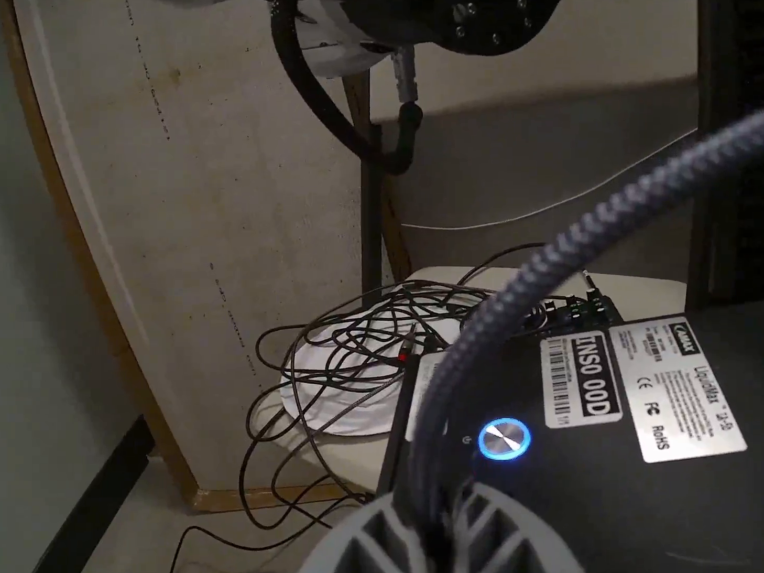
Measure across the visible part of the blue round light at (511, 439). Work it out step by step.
Physical size ≈ 1.8 cm
Edge pixels: (478, 439), (531, 439)
Size in pixels = 531 - 478 = 53 px
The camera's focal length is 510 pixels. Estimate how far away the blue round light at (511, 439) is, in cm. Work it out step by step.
Depth = focal length · physical size / size in pixels = 510 · 1.8 / 53 = 17.3 cm
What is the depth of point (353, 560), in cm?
9.1
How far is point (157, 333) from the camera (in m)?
1.00
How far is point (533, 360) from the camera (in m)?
0.20
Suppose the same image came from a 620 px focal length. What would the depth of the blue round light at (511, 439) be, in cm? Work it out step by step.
Depth = focal length · physical size / size in pixels = 620 · 1.8 / 53 = 21.1 cm
